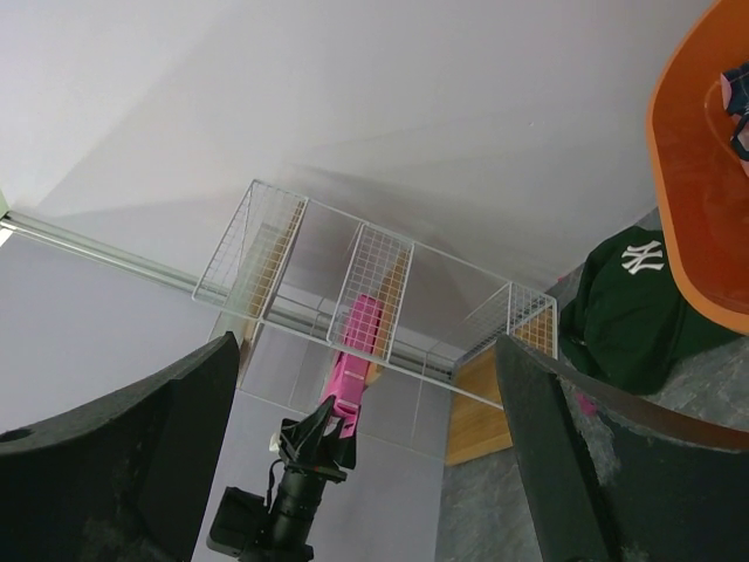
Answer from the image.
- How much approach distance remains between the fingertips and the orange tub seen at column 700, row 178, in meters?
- 0.197 meters
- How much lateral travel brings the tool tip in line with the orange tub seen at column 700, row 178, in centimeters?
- 24.9 centimeters to the right
